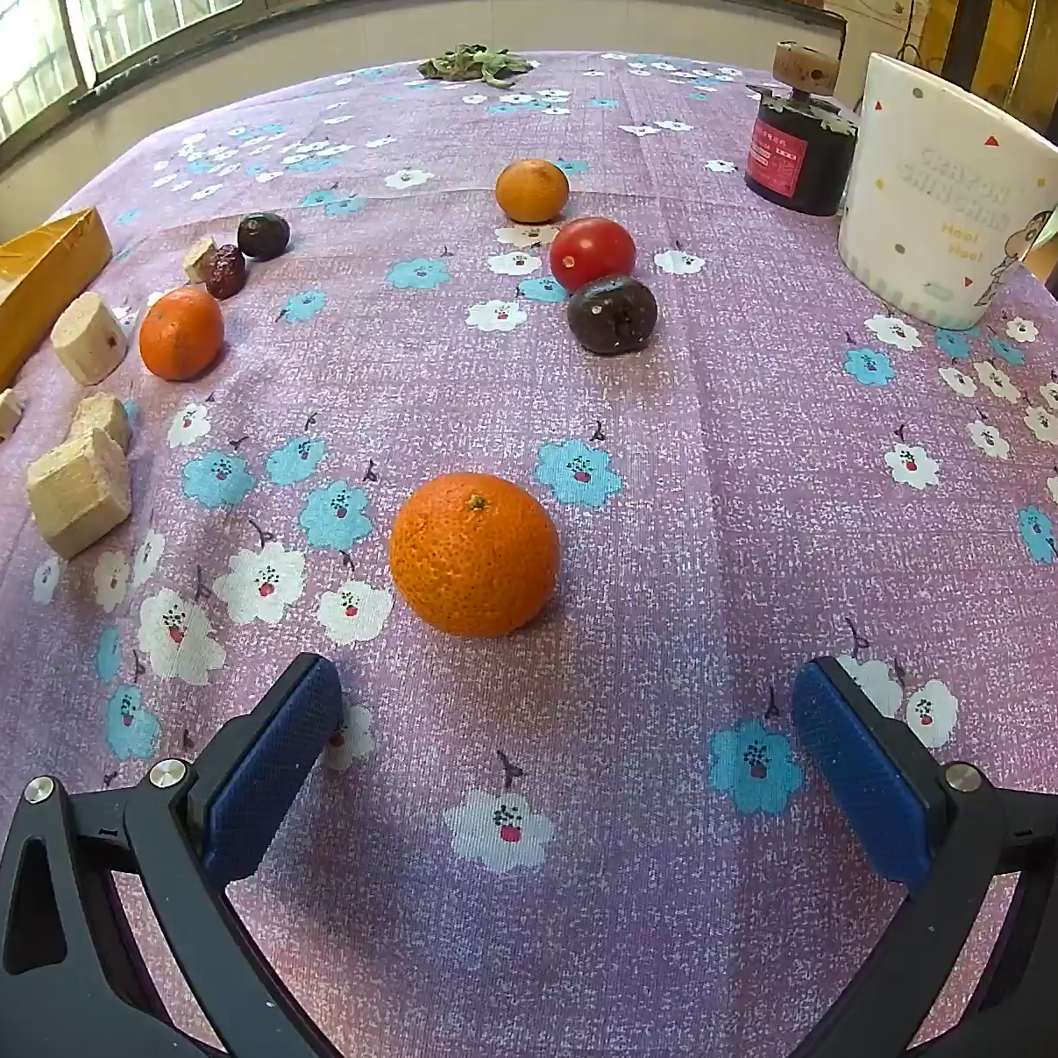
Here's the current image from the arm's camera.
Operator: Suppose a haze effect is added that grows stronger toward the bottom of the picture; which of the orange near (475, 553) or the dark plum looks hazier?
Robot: the orange
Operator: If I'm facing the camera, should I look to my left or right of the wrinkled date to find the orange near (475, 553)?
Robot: left
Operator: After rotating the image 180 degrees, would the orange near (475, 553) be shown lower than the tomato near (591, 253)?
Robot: no
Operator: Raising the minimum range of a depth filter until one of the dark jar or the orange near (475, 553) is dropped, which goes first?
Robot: the orange
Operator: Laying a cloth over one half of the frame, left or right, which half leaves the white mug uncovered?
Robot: left
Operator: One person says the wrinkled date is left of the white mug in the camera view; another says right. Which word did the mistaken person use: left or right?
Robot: right
